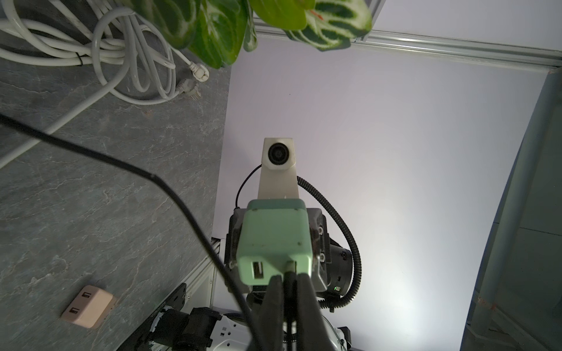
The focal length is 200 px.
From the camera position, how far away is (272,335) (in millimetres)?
62

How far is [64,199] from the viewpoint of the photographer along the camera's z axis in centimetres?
24.2

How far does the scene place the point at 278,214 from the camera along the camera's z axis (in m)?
0.11

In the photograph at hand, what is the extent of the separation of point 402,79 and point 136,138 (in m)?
0.72

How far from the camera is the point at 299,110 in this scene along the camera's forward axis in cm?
66.9

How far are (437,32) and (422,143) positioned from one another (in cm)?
29.3

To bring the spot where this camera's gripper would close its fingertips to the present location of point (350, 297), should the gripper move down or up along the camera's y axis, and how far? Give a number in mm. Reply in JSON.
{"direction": "down", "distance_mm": 83}

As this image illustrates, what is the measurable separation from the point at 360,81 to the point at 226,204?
596 mm

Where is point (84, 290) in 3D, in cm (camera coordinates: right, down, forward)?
(-28.1, 15.5, 27.8)

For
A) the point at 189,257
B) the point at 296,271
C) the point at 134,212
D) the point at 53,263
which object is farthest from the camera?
the point at 189,257

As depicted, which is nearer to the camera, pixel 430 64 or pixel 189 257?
pixel 189 257

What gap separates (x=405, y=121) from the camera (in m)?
0.64

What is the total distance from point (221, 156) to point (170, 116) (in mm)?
316

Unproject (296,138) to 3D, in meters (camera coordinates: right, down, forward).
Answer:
(0.044, -0.113, 0.682)

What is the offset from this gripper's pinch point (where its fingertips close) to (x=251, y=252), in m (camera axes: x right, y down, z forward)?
(-0.016, -0.014, 0.001)

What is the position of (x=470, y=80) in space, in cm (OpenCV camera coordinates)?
(57.0, -26.3, 59.9)

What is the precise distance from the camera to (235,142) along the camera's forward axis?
697 mm

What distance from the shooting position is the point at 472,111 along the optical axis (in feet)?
2.00

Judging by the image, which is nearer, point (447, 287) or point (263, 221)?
point (263, 221)

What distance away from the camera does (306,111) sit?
26.21 inches

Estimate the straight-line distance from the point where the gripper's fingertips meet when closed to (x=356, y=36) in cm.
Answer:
12.0

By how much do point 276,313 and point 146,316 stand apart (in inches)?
20.36

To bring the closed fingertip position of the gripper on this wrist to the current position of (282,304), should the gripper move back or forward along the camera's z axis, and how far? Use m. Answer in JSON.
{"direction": "back", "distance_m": 0.022}

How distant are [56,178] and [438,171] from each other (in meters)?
0.88

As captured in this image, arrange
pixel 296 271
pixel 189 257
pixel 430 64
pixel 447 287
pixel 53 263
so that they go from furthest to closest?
pixel 447 287, pixel 430 64, pixel 189 257, pixel 53 263, pixel 296 271

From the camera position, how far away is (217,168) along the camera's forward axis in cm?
64.2

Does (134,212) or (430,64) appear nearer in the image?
(134,212)
